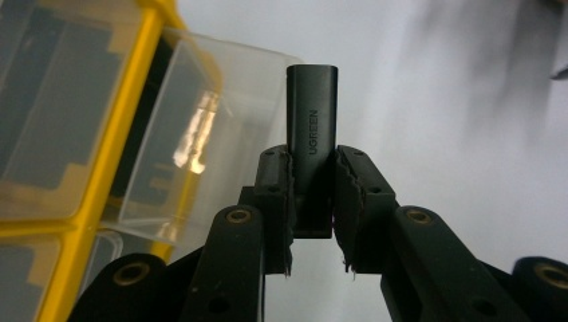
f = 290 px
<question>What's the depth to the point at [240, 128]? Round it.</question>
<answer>26 cm, roughly.</answer>
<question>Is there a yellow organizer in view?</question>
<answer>yes</answer>
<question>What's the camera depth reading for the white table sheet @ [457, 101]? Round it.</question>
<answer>Approximately 26 cm.</answer>
